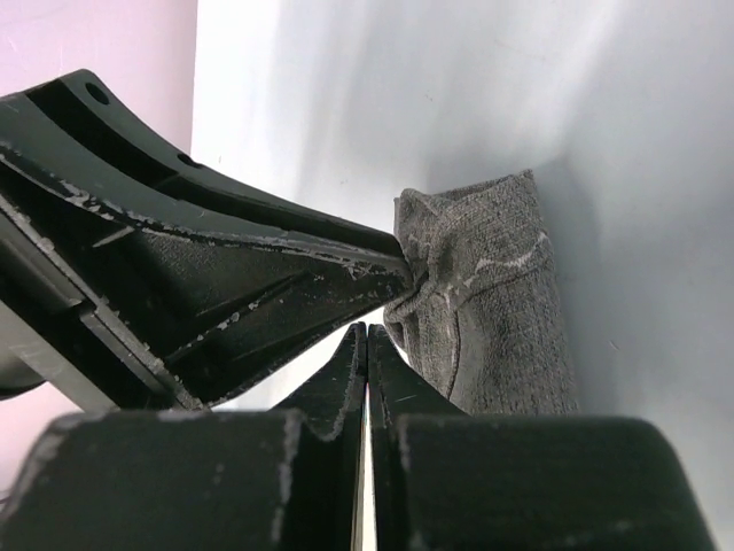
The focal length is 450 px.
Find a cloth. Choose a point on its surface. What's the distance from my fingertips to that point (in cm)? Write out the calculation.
Where the fingertips would meet: pixel (370, 327), depth ≈ 14.9 cm
Cloth: pixel (477, 326), depth ≈ 15.1 cm
Forward = object depth - fingertip depth = 15.1 - 14.9 = 0.2 cm
Right of the fingertips ≈ 3.6 cm
Down from the fingertips ≈ 0.0 cm
Total distance = sqrt(forward^2 + right^2 + down^2) = sqrt(0.2^2 + 3.6^2 + 0.0^2) = 3.6 cm
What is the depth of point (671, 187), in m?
0.125
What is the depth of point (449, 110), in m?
0.190
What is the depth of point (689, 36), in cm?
11.8
